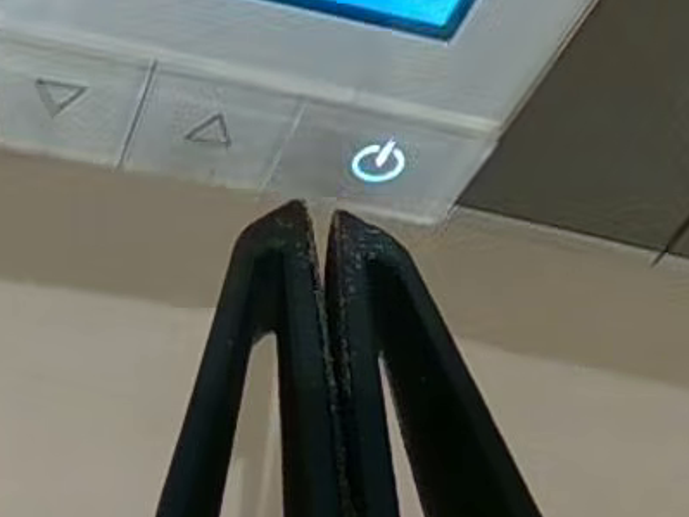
### Give the depth of point <54, 194> relative to the camera. Report lengths in centimetres. Digits only.
14.7

### Please tell me whether point <513, 166> or point <363, 6> is farther from the camera.
point <513, 166>

### Is point <415, 211> farther from the camera than point <612, 393>?
No.

### Measure the straight-line distance from point <363, 6> to point <303, 130>. Report lengths in centimetres. Digits only.
1.6

### distance from point <415, 211> to point <513, 166> in centimetres? Digits only.
1.2

### Point <303, 130> — depth in centimetres? Digits only.
11.9

